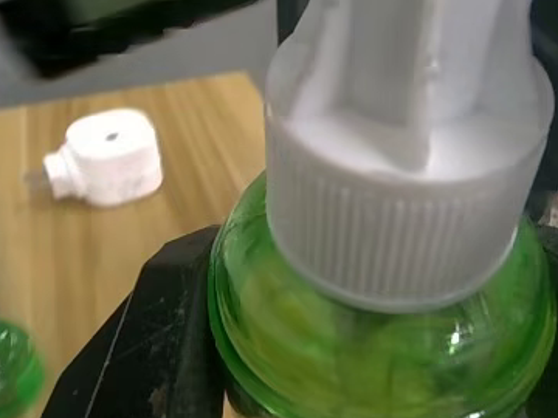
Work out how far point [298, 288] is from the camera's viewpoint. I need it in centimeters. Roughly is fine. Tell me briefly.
Depth: 6 centimetres.

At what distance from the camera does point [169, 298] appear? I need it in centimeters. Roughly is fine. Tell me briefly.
7 centimetres or so.

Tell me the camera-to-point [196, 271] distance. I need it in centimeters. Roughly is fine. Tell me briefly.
It's 7 centimetres away.

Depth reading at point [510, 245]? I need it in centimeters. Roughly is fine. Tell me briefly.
I'd estimate 6 centimetres.

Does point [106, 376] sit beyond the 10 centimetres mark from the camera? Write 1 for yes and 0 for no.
0

